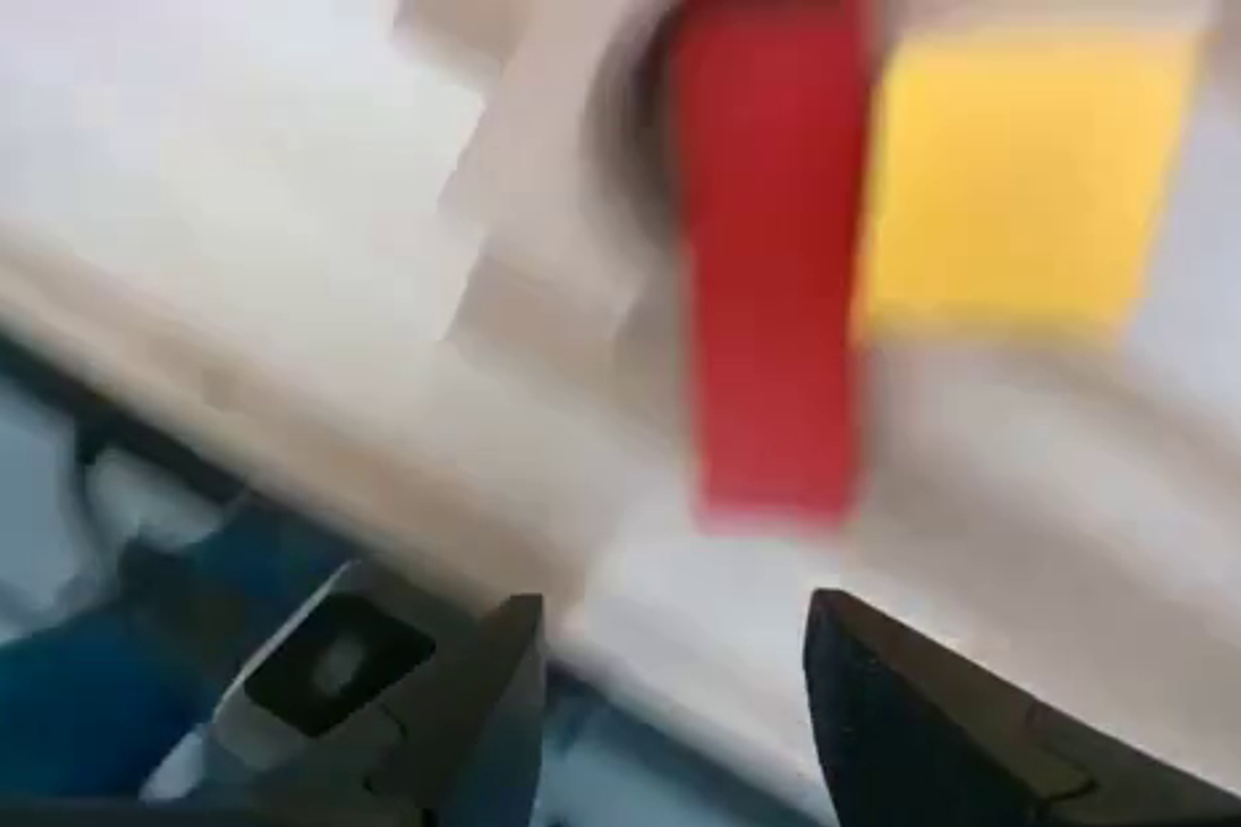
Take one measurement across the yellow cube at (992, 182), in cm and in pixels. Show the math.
Physical span ~ 2.9 cm
Endpoints: (867, 182), (1165, 182)
Span in pixels = 1165 - 867 = 298 px
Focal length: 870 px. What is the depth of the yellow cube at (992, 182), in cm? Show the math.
Depth = focal length * physical span / span in pixels = 870 * 2.9 / 298 = 8.5 cm
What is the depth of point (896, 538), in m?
0.148
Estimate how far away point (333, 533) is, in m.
0.184
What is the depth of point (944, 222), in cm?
9.5
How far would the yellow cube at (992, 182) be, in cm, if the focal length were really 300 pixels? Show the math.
Depth = focal length * physical span / span in pixels = 300 * 2.9 / 298 = 2.9 cm
